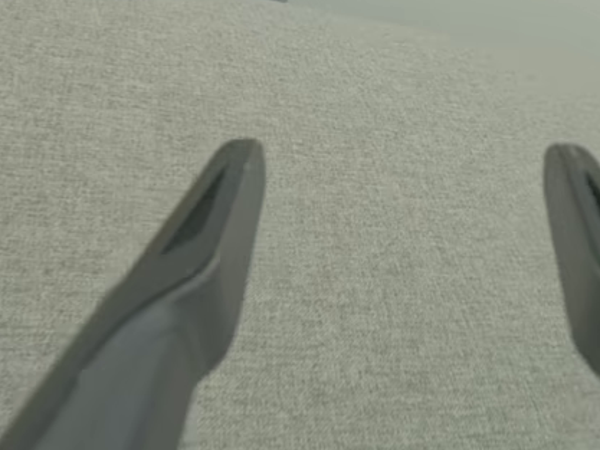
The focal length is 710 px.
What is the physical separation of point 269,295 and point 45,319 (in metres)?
0.06

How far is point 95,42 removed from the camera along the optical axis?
30.1cm

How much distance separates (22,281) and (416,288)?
0.12 m

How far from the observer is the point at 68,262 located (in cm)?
21.2

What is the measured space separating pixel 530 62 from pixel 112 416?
0.39m

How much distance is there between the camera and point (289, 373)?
203 mm

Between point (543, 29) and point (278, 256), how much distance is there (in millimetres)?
647

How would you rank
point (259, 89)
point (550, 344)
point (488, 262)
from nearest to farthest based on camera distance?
point (550, 344)
point (488, 262)
point (259, 89)

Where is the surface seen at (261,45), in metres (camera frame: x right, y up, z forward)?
(-0.019, 0.088, 0.339)

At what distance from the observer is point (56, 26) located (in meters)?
0.30

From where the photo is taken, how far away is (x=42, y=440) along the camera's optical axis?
67 millimetres

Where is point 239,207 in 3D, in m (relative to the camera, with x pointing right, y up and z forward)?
(-0.008, 0.003, 0.094)

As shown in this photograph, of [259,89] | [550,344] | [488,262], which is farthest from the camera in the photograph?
[259,89]

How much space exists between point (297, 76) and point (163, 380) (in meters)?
0.26

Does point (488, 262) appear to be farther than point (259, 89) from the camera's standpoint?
No

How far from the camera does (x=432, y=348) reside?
22.0 cm

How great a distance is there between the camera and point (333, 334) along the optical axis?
0.705 feet

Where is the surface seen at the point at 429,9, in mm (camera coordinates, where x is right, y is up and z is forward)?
(140, 235, 729)

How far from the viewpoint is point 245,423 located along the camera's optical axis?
190 millimetres

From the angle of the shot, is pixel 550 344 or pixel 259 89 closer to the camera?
pixel 550 344

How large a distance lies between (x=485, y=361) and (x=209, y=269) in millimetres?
157

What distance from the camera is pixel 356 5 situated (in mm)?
716
